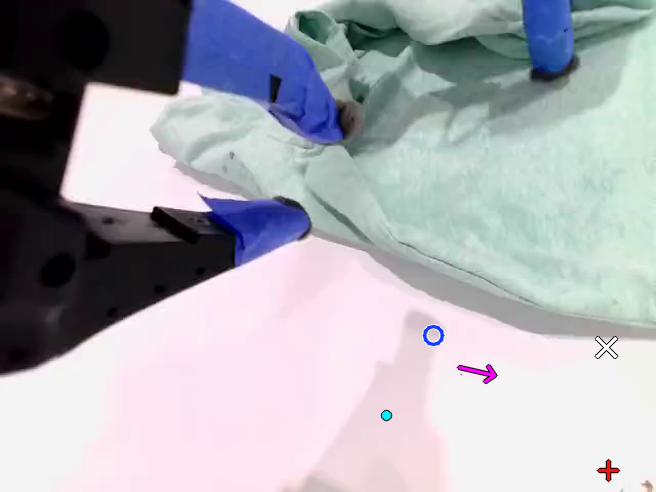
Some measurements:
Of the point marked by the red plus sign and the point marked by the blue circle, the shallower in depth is the point marked by the red plus sign.
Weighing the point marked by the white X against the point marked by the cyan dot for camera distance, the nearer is the point marked by the white X.
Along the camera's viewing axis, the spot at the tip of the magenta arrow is 12.6 cm out.
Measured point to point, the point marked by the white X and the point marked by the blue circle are 5.1 cm apart.
